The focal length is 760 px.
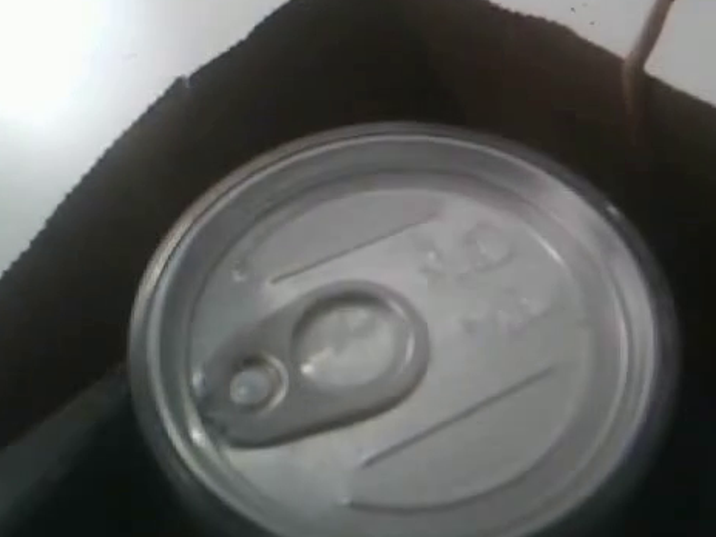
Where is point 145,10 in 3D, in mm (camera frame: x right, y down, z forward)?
(-179, -218, 642)

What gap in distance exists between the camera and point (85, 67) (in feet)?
2.054

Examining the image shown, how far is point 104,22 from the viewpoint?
651mm

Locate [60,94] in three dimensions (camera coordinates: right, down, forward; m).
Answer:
(-0.236, -0.139, 0.617)

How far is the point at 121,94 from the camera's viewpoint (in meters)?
0.595

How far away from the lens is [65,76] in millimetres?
628

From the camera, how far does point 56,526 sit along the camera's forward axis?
76 mm

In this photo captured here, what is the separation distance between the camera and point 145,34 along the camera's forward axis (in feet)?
2.050

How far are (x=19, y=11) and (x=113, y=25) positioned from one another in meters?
0.116

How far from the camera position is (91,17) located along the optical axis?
659mm

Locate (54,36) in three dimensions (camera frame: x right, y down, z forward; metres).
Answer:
(-0.260, -0.200, 0.662)

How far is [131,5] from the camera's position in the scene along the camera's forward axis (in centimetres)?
65.1

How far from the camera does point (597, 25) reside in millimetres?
485
